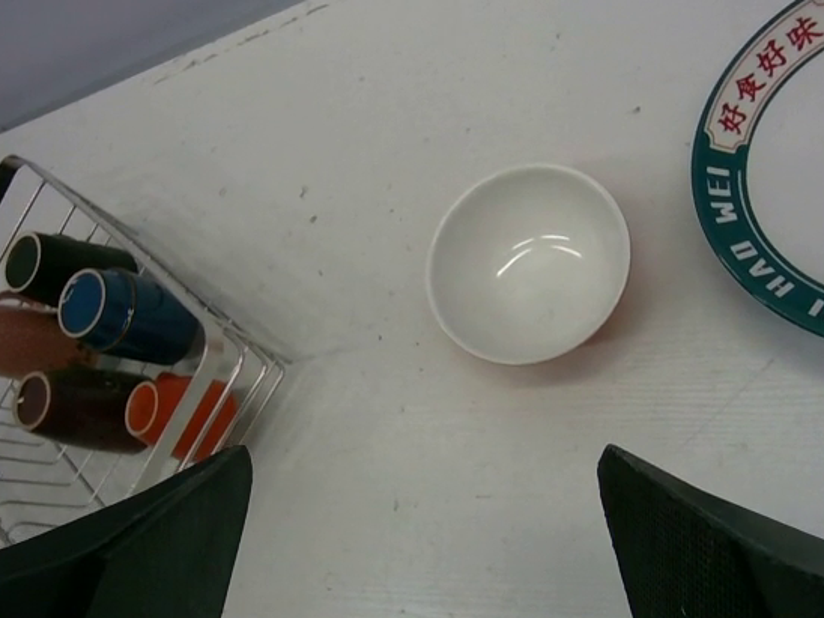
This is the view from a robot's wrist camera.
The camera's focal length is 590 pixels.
1. Which direction, right or left, do you sweep the brown mug seen at column 11, row 342 to get it closer to the gripper, as the camera sees it?
Right
2. If each half of the frame held a separate inventory, which half's inventory, left or right, would contain the pattern-rimmed plate seen at column 796, row 218?
Right
3. Ignoring the half of the frame that the brown mug seen at column 11, row 342 is missing from, which half remains to look at, left or right?
Left
4. Which side edge of the image, left or right, would the black mug seen at column 44, row 262 reach first if pushed sideways along the shortest route out?
Left
5. Would the test x > width / 2 evaluate to true for the black mug seen at column 44, row 262?
No
